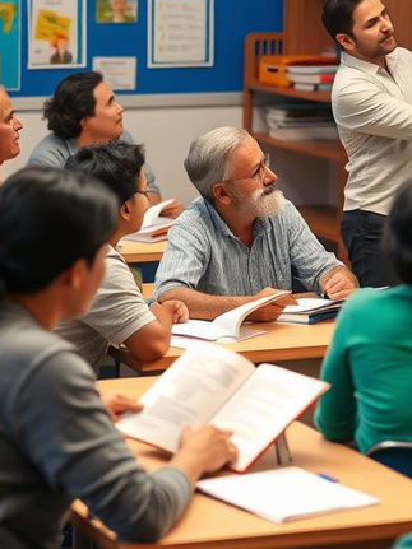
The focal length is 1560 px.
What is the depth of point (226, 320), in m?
3.77
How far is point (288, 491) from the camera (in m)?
2.59
